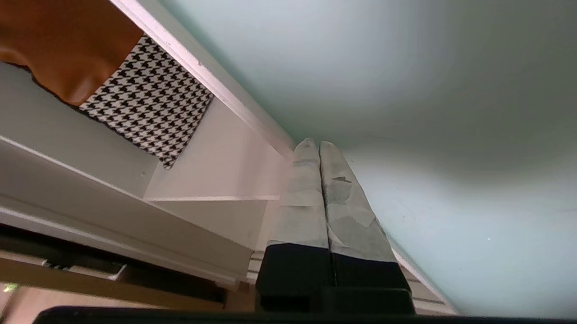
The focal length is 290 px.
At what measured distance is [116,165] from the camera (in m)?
0.665

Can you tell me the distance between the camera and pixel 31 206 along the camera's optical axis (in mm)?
558

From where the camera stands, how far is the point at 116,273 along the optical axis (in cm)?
85.4

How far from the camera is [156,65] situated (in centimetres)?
67.2

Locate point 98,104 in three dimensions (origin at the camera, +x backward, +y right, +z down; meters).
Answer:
(-0.616, -0.407, -0.125)

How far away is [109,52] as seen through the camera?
60.3 centimetres

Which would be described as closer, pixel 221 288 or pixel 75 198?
pixel 75 198

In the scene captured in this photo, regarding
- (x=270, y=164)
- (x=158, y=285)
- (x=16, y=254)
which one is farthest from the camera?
(x=158, y=285)

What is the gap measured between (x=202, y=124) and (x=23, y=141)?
34.4cm

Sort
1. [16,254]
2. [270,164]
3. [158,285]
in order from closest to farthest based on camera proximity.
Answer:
1. [270,164]
2. [16,254]
3. [158,285]

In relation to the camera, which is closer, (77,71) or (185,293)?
(77,71)

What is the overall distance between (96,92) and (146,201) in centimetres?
26.8

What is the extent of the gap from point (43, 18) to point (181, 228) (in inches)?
21.40

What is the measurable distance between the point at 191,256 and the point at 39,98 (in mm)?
510

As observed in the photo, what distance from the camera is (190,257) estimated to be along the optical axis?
80.8 centimetres

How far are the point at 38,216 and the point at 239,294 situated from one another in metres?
0.674

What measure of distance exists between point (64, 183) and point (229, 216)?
433 millimetres

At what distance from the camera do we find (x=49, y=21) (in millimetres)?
546

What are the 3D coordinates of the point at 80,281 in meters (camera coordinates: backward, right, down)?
(-0.688, -0.500, 0.282)

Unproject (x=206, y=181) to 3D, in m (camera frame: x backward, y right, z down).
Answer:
(-0.586, -0.168, 0.036)

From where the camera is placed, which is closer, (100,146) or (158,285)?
(100,146)

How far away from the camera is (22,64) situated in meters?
0.550

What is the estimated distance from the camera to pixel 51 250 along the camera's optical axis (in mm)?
743
